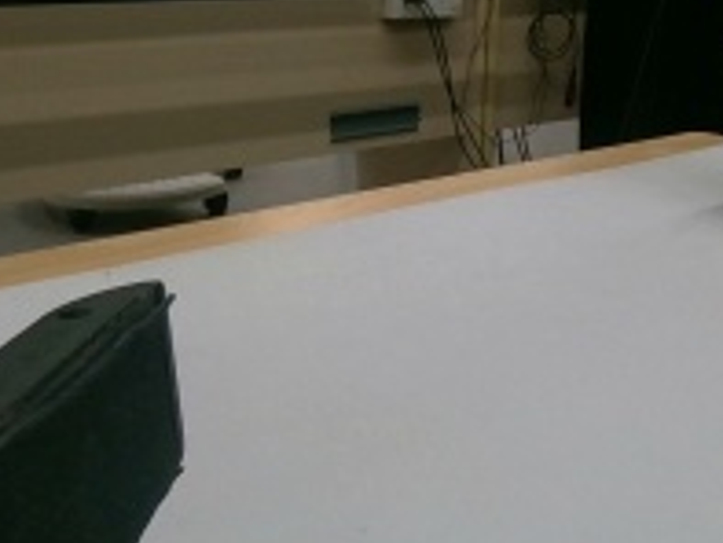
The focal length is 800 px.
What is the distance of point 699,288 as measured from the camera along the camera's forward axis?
403 millimetres

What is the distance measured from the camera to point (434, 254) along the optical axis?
45.2 centimetres

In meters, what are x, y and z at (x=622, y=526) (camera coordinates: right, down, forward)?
(0.083, 0.081, 0.246)

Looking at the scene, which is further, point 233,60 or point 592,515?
point 233,60

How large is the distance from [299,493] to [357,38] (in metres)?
1.423

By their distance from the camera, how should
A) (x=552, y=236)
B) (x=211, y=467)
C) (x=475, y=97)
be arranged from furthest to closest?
(x=475, y=97), (x=552, y=236), (x=211, y=467)

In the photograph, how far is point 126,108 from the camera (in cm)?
145.2

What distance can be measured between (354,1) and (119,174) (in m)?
0.547

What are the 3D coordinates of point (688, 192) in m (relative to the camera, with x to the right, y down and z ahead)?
(0.234, -0.057, 0.544)

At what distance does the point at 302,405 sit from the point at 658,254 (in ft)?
0.789

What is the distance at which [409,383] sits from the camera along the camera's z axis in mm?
330

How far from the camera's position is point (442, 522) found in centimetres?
25.4

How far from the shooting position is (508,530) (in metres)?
0.248

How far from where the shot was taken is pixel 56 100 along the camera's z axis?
4.576ft

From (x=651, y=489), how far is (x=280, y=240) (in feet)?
0.898

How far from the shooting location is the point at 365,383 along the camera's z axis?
33.1 centimetres

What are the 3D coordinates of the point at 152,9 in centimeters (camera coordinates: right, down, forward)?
(-34.8, -44.4, 139.9)

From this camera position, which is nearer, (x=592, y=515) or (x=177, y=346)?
(x=592, y=515)

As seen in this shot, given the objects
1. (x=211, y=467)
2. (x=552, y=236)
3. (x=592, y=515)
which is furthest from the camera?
(x=552, y=236)

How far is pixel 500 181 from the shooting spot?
0.636 meters

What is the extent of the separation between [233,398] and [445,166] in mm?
1601

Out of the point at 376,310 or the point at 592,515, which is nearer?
the point at 592,515

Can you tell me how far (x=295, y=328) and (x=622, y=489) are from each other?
17.0 cm
